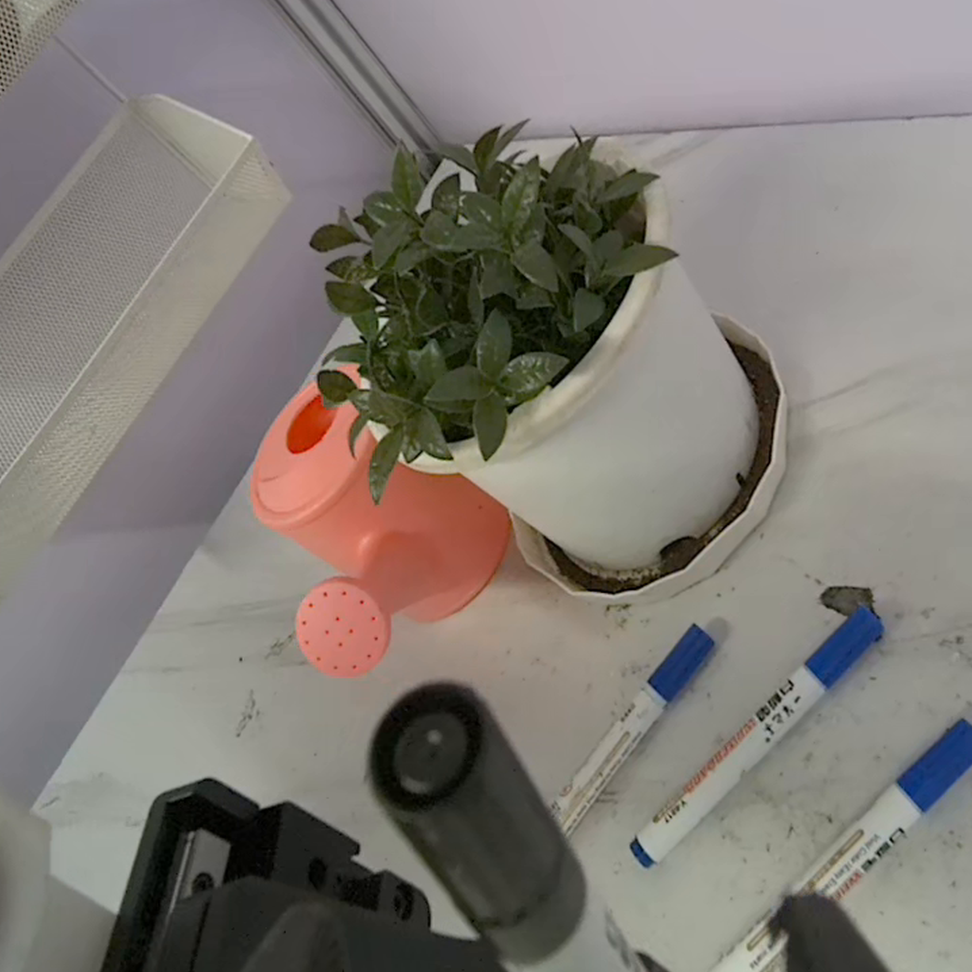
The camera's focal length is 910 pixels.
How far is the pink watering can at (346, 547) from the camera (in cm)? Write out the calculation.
True span: about 12.6 cm
Edges: (249, 488), (452, 612)
Apparent span = sqrt((452 - 249)^2 + (612 - 488)^2) = 238 px
Distance = focal length * true span / apparent span = 910 * 12.6 / 238 = 48.2 cm
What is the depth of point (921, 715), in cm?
35.6
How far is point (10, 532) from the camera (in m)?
0.551
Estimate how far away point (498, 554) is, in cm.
51.7
